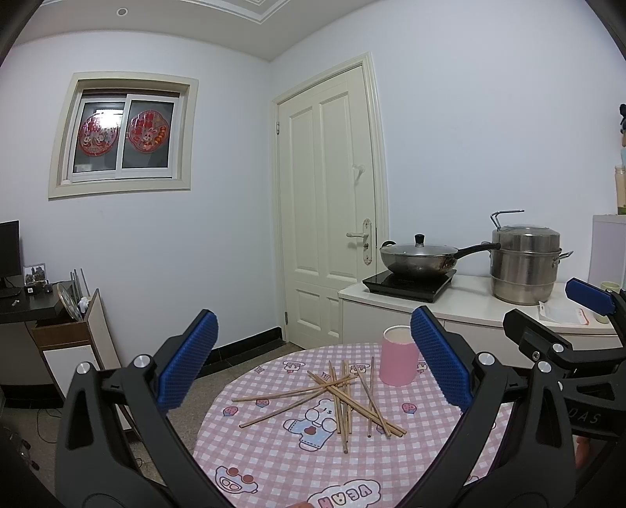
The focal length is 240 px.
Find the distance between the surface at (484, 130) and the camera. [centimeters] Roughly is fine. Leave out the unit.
81

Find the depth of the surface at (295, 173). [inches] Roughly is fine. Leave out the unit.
67

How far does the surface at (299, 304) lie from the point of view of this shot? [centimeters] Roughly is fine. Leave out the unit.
181

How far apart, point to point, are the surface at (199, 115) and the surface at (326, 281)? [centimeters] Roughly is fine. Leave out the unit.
149

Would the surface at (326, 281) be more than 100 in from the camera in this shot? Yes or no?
No.

